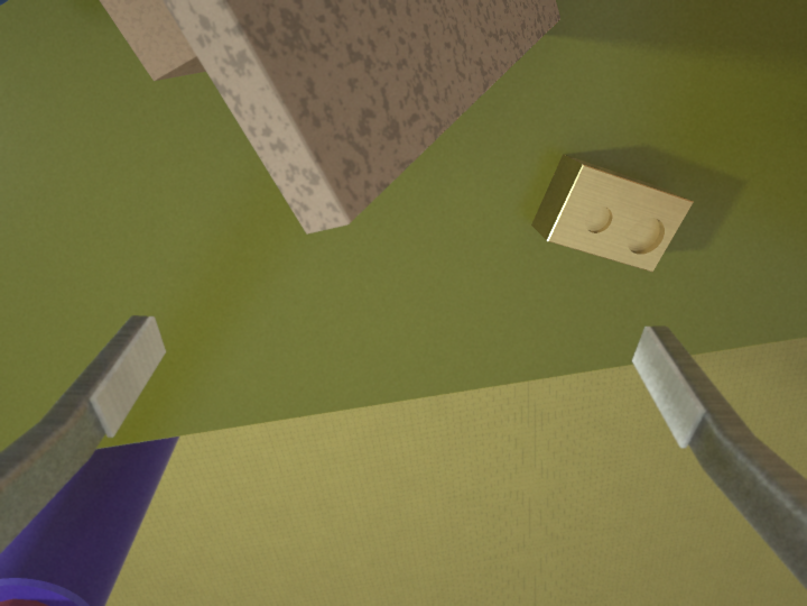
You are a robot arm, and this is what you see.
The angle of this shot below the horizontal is 62°.
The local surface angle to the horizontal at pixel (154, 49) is 0°.
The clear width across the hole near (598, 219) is 14 mm.
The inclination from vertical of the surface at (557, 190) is 0°.
